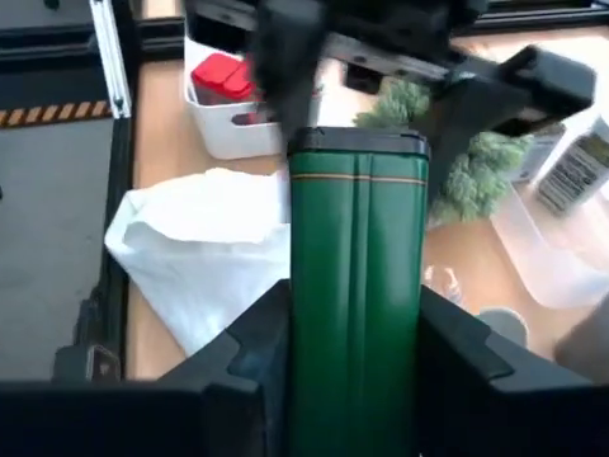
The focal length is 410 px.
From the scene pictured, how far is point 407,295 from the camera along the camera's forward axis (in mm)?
82

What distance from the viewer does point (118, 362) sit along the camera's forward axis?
0.320 metres

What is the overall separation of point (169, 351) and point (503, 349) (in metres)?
0.320

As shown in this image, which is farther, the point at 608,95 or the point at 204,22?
the point at 608,95

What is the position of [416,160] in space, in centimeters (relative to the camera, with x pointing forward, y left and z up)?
(8.4, -2.3, 1.4)

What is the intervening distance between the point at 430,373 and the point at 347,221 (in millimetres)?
34

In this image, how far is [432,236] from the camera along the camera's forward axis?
412 millimetres

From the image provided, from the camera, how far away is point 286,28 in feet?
0.500

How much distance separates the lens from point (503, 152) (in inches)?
12.88

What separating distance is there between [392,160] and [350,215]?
14mm

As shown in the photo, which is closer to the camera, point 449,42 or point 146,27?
point 449,42

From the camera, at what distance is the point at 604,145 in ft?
1.173

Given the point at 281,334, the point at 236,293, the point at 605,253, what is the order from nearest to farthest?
the point at 281,334, the point at 236,293, the point at 605,253

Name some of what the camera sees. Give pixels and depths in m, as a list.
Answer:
- plant (481, 177): 0.322 m
- red packets (220, 79): 0.404 m
- upright green tin (357, 268): 0.081 m
- bag (199, 248): 0.319 m

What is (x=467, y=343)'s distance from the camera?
2.74 inches

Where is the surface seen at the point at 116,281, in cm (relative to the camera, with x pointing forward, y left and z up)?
(36.8, 16.8, -4.7)

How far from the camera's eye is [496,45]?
61.2cm

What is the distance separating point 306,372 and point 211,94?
37.9cm
